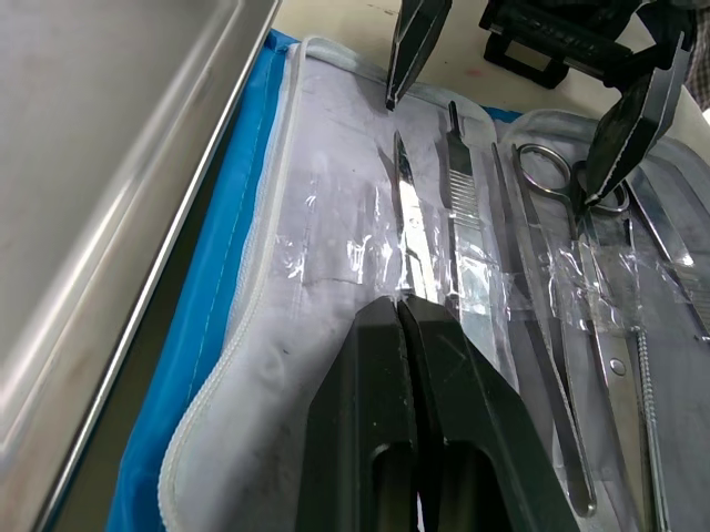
Input: Which sits further from the lens, point <568, 242> or point <227, 321>?
1: point <568, 242> 2: point <227, 321>
Output: 1
Input: the depth at the thin pointed instrument at pixel <403, 204>?
1: 120 mm 2: 77 mm
Output: 1
Input: what depth is point <36, 327> at
1: 98 mm 2: 204 mm
Output: 1
Input: Find the depth of point <245, 173>.
1: 177 mm 2: 110 mm 3: 285 mm
Output: 2
Input: How far are point <227, 321> and the thin pointed instrument at pixel <403, 204> from each other?
1: 58 mm 2: 111 mm
Output: 1
Input: Looking at this photo, would you say point <304, 121> is nearer to the camera than point <125, 304>?
1: No 2: Yes
Output: 1
